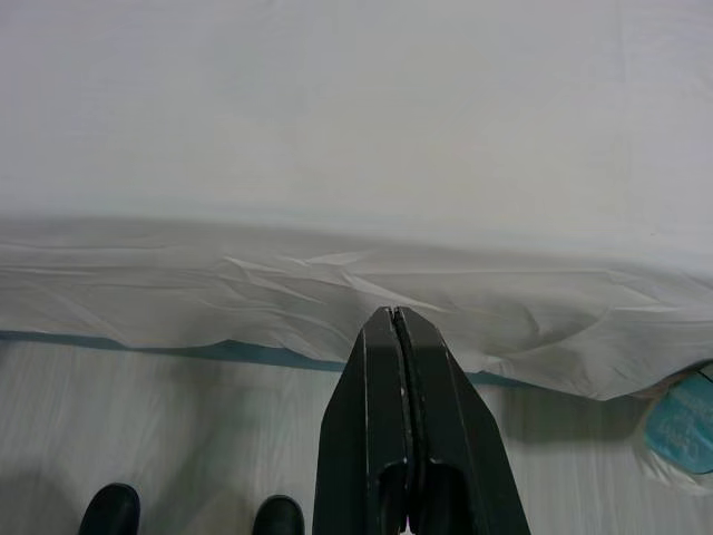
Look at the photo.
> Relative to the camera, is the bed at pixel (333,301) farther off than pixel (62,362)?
no
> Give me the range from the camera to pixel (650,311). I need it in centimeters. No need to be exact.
Its depth is about 32 cm.
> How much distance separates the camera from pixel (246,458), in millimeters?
I'd say 656 mm.
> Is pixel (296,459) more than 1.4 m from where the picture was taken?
no
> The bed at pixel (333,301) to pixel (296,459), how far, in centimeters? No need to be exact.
Estimated: 42 cm.
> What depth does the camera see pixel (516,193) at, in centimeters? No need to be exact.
It's roughly 31 cm from the lens.
